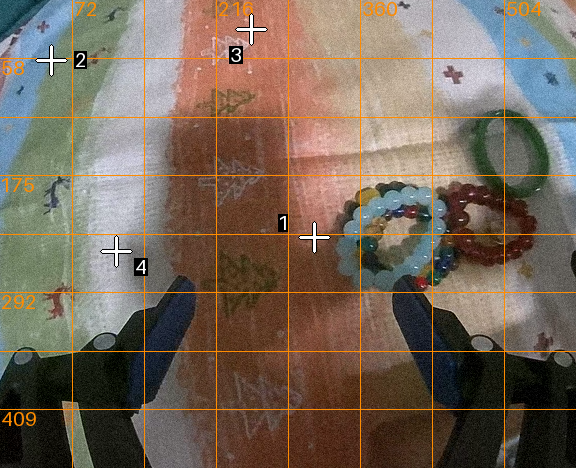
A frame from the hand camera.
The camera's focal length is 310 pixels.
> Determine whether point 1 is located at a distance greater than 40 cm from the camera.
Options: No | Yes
No
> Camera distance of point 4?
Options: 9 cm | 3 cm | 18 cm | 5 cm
18 cm
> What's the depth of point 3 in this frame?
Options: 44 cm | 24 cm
24 cm
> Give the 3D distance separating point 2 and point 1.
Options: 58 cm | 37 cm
37 cm
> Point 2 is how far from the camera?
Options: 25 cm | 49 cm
25 cm
